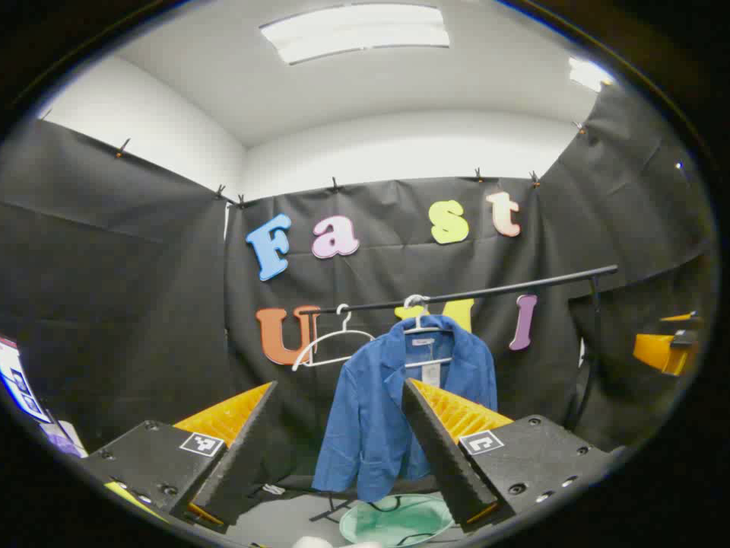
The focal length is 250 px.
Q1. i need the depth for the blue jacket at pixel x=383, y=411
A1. approximately 468 mm

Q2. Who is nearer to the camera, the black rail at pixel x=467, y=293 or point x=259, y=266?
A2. the black rail at pixel x=467, y=293

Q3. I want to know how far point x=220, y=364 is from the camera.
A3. approximately 807 mm

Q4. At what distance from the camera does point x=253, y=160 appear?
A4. approximately 1734 mm

